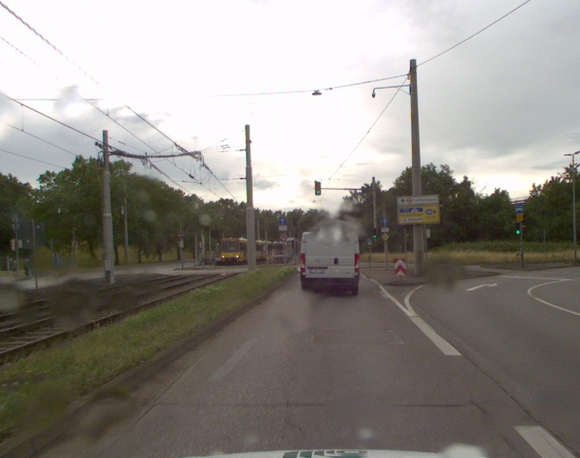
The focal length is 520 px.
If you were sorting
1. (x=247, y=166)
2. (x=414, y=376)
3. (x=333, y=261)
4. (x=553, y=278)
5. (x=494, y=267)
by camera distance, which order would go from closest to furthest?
1. (x=414, y=376)
2. (x=333, y=261)
3. (x=553, y=278)
4. (x=247, y=166)
5. (x=494, y=267)

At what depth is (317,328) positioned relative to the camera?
9845mm

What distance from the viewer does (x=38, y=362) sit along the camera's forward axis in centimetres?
619

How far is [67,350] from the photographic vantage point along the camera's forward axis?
708cm

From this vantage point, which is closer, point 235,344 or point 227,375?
point 227,375

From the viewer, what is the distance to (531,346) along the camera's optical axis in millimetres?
7845

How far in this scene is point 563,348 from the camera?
24.8ft

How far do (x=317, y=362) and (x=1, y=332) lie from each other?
754cm

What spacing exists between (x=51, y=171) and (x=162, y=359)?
79.0 m

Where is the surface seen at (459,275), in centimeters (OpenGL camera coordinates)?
(906, -244, -2715)

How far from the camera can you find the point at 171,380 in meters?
6.23

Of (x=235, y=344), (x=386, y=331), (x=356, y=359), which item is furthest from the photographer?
(x=386, y=331)

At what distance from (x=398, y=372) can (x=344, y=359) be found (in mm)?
1040

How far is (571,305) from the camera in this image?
13670 mm

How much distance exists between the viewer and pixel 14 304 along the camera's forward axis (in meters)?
17.9

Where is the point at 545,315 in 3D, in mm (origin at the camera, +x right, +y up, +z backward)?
(5833, -1943, -11444)

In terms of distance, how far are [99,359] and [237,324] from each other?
452cm

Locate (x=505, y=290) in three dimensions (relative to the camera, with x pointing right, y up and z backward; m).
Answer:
(8.14, -2.26, -19.02)

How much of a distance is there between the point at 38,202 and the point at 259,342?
7457 centimetres

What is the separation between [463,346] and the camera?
25.9ft

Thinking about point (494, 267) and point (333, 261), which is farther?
point (494, 267)

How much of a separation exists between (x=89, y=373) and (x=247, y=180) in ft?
83.3
